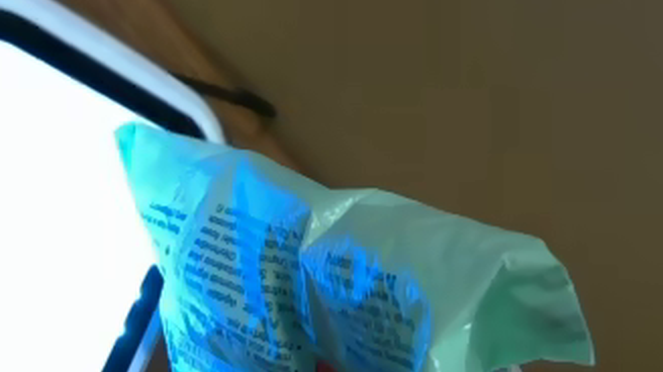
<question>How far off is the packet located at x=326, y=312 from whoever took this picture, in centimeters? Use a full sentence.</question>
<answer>The depth of the packet located at x=326, y=312 is 10.0 cm.</answer>
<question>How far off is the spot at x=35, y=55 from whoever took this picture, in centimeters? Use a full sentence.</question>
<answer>The depth of the spot at x=35, y=55 is 15.4 cm.</answer>
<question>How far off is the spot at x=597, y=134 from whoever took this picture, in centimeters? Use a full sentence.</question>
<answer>The depth of the spot at x=597, y=134 is 27.3 cm.</answer>
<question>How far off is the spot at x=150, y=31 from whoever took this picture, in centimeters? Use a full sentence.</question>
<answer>The depth of the spot at x=150, y=31 is 28.9 cm.</answer>
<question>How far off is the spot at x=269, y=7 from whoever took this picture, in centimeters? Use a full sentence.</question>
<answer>The depth of the spot at x=269, y=7 is 28.9 cm.</answer>
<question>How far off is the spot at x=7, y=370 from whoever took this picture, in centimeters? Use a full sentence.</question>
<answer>The depth of the spot at x=7, y=370 is 15.7 cm.</answer>
